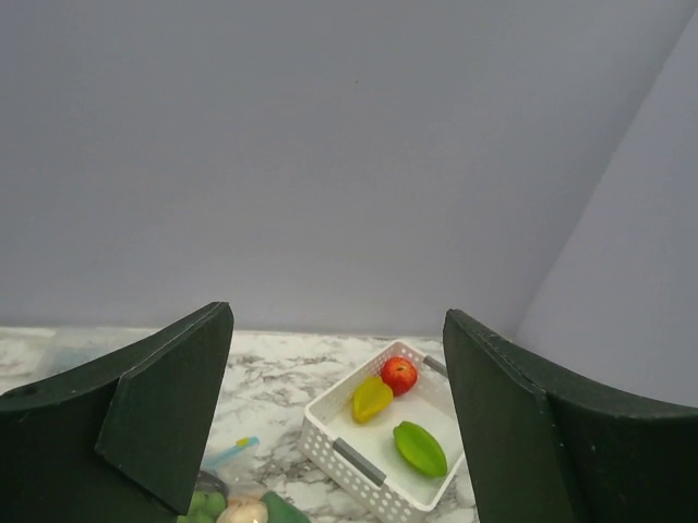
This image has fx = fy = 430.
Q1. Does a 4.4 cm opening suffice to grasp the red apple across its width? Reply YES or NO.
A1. NO

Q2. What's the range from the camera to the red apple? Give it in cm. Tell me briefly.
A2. Around 75.6 cm.

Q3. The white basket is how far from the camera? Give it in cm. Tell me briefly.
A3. I'd estimate 55.0 cm.

